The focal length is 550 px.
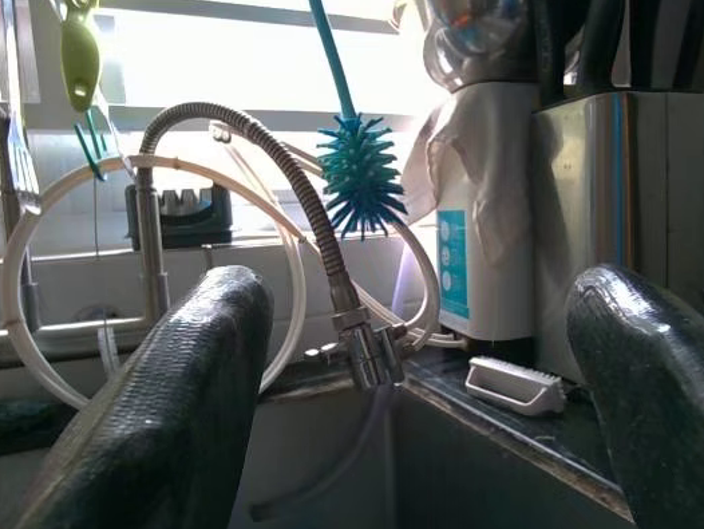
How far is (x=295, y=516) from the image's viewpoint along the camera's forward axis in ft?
1.591

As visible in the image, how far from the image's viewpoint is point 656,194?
0.366 m

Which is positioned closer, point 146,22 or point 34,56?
point 34,56

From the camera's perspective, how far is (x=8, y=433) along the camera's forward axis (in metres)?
0.406

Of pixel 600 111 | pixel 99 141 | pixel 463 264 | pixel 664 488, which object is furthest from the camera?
pixel 463 264

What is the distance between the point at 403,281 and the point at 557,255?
17.2 centimetres

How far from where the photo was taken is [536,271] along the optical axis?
43.8cm

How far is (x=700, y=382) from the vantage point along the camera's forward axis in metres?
0.061

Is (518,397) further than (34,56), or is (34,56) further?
(34,56)

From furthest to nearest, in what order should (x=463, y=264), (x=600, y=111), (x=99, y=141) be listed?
(x=463, y=264)
(x=99, y=141)
(x=600, y=111)

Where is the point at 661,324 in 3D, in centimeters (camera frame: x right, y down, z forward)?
(4.3, 0.8, 7.1)

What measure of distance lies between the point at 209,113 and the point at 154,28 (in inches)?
7.63

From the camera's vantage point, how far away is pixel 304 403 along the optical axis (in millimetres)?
485

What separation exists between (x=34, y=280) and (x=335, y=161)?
27.7 cm

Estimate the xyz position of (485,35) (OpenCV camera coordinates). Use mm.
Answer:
(114, -195, 443)

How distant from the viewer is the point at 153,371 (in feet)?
0.215

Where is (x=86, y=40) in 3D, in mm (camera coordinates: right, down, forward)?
(-198, -167, 407)

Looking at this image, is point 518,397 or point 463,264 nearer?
point 518,397

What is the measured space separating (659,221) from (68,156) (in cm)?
45.6

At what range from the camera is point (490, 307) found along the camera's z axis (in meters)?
0.458

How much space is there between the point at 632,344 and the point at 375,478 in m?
0.474

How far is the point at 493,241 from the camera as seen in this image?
17.27 inches

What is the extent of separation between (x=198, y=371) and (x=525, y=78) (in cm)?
44.8
